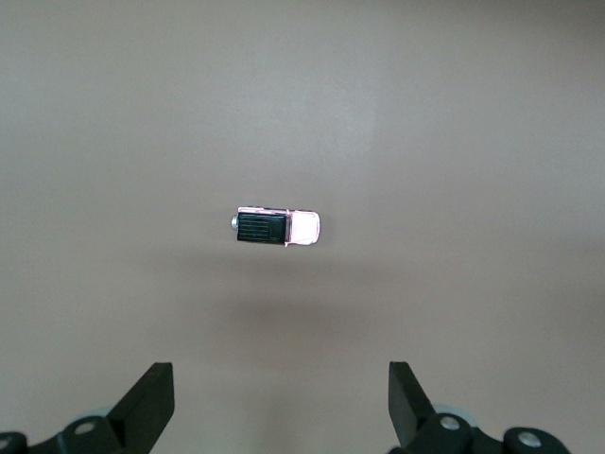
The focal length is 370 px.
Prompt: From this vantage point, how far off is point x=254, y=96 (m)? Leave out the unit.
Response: 0.56

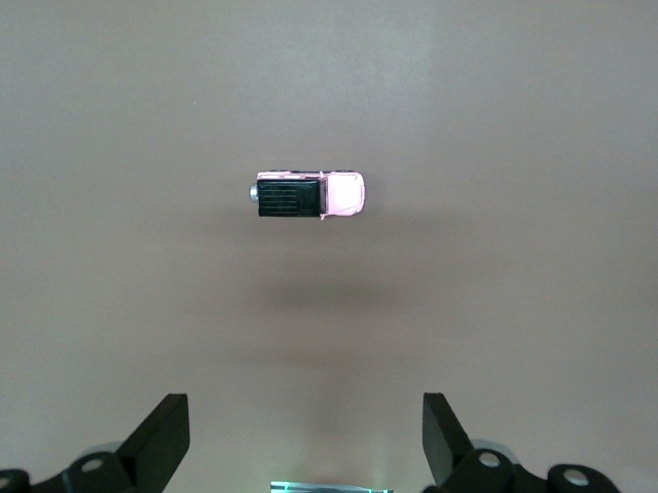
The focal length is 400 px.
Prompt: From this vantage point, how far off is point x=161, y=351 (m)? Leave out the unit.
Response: 0.56

